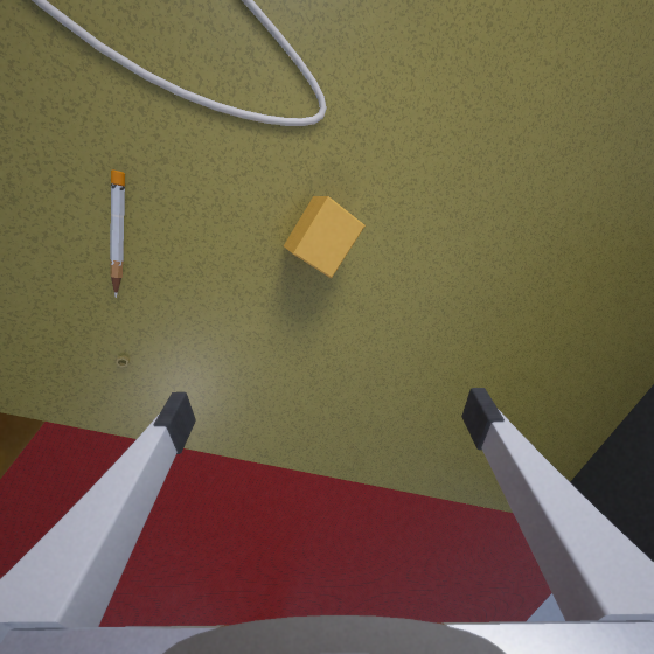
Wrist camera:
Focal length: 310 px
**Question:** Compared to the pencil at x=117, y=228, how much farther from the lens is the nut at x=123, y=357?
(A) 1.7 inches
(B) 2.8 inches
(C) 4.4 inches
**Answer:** A

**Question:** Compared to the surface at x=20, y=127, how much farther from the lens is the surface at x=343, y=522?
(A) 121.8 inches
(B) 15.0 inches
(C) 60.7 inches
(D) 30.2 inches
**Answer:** C

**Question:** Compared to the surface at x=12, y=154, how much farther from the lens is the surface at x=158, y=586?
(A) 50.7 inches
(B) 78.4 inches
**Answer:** A

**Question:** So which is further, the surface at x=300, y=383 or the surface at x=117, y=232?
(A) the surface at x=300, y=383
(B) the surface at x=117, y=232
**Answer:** A

